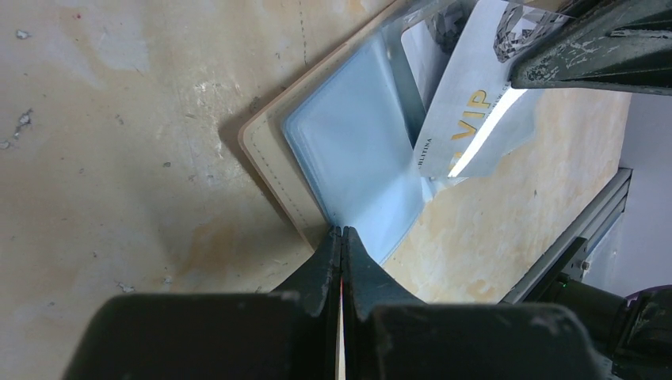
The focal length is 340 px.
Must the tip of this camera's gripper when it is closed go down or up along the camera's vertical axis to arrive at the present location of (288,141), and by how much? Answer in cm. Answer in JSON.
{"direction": "up", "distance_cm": 3.7}

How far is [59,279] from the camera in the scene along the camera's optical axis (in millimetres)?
94

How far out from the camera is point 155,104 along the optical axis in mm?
99

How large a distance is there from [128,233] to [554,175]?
0.35 metres

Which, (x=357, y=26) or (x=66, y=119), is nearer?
(x=66, y=119)

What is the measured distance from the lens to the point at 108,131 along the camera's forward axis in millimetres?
94

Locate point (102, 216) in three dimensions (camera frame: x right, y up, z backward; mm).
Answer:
(-68, -8, -97)

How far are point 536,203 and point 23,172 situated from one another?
0.34 meters

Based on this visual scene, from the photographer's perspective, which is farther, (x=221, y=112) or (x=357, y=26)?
(x=357, y=26)

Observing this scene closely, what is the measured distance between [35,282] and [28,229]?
15 mm

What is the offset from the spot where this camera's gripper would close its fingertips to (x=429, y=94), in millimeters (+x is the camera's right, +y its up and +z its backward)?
(41, 64, -10)

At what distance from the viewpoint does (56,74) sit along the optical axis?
3.32 inches

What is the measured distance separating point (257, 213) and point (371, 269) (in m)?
0.05

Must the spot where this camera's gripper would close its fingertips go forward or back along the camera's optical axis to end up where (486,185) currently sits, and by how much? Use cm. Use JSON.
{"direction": "forward", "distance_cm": 9.2}

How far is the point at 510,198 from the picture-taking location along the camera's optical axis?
0.27 m

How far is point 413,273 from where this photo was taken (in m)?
0.21

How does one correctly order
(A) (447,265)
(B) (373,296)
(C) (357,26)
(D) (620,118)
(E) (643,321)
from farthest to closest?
(D) (620,118) → (E) (643,321) → (A) (447,265) → (C) (357,26) → (B) (373,296)

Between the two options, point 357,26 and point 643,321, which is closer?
point 357,26

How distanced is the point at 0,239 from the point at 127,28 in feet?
0.20

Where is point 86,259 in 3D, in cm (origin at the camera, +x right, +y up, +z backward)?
(-7.3, -2.0, -9.7)

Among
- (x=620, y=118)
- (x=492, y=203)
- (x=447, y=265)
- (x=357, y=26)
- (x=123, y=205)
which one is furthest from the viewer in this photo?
(x=620, y=118)

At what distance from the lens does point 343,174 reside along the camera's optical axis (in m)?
0.14

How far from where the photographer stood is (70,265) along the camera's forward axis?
0.310 ft

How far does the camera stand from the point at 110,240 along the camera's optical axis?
0.10m

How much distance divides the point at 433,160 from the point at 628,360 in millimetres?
291

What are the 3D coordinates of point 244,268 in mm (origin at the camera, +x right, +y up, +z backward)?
(-37, -30, -131)

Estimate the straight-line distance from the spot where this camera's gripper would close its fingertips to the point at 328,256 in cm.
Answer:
4.3
